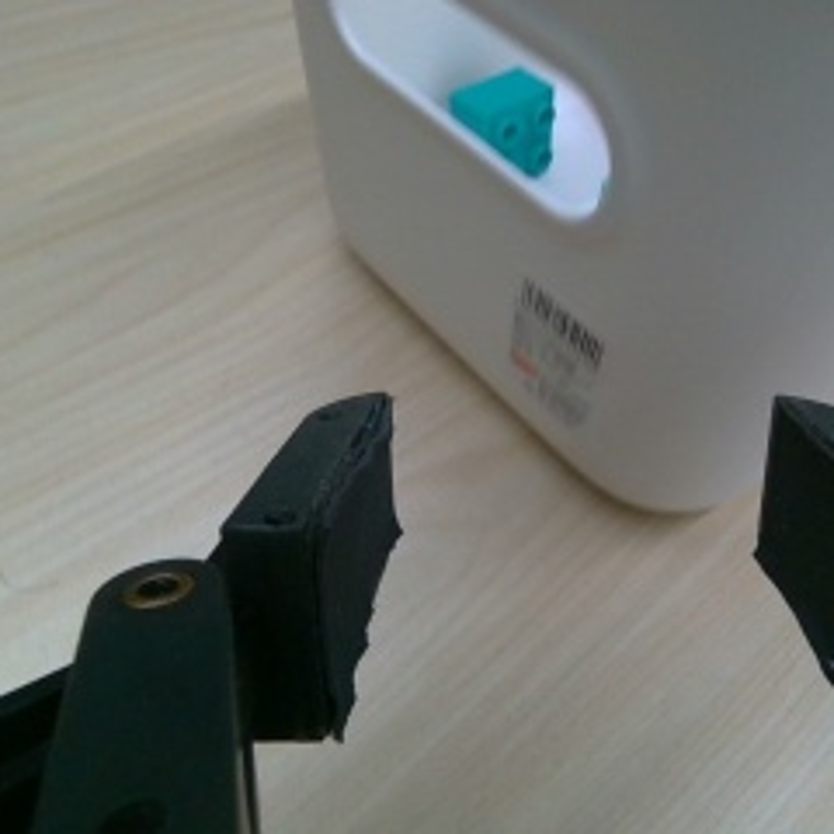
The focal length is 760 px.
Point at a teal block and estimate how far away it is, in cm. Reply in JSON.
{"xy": [509, 116], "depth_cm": 24.8}
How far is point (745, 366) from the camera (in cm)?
14.7
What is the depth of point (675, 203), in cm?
12.0
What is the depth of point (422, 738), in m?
0.169
